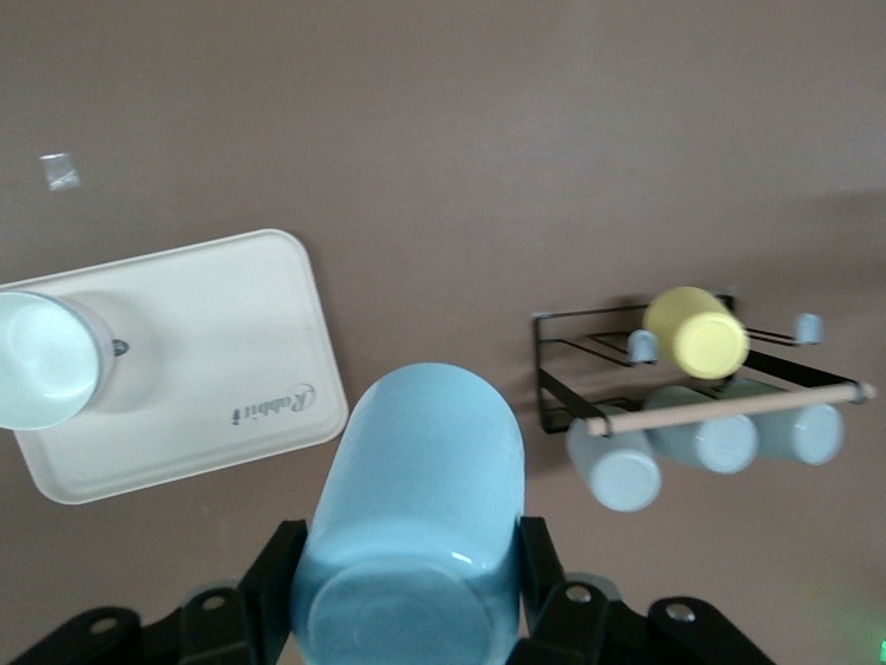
Query: After turning the image 90 degrees clockwise, is the yellow cup near (699, 335) above or below the light blue cup near (407, 575)?
[a] below [b] above
Result: a
Query: If the wrist camera rolled 180 degrees about its lens axis, on which side of the light blue cup near (407, 575) would the yellow cup near (699, 335) appear, right or left?
[a] left [b] right
Result: a
Query: Cropping away the upper part of the picture bit by bit, which of the yellow cup near (699, 335) or the light blue cup near (407, 575) is the last to remain?
[a] the yellow cup [b] the light blue cup
Result: b
Query: If the photo were read like a map with north at the top, which of the yellow cup near (699, 335) or the light blue cup near (407, 575) would be further north?
[a] the yellow cup [b] the light blue cup
Result: a
Query: To make the yellow cup near (699, 335) as far from the camera as the light blue cup near (407, 575), which way would the yellow cup near (699, 335) need to move, toward the camera or away from the camera?
[a] away from the camera [b] toward the camera
Result: b
